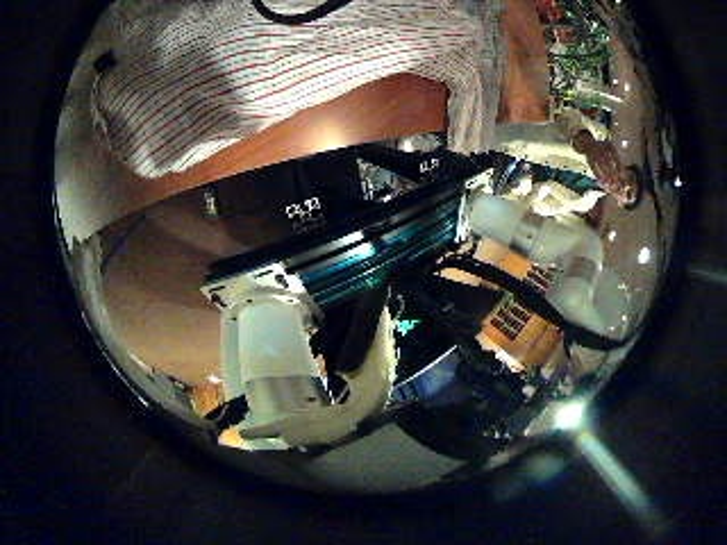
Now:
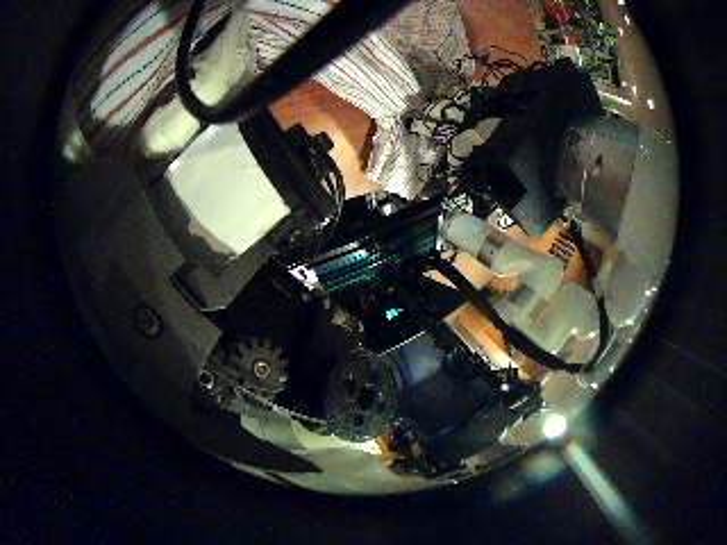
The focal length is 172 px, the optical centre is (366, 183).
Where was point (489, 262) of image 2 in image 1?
[526, 248]
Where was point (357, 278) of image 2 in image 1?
[360, 284]
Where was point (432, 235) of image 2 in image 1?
[452, 222]
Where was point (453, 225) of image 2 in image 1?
[476, 209]
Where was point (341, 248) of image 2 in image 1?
[336, 243]
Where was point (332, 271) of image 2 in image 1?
[326, 276]
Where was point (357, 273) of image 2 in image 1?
[360, 277]
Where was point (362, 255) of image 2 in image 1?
[366, 252]
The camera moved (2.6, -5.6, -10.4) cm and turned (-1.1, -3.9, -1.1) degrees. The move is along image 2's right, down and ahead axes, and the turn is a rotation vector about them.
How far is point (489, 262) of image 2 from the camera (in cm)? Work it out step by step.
In image 1: (526, 248)
Lens distortion: too large to triangulate
Estimated depth ≈ 30.9 cm
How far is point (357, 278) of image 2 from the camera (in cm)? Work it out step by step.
In image 1: (360, 284)
Lens distortion: too large to triangulate
Estimated depth ≈ 38.4 cm
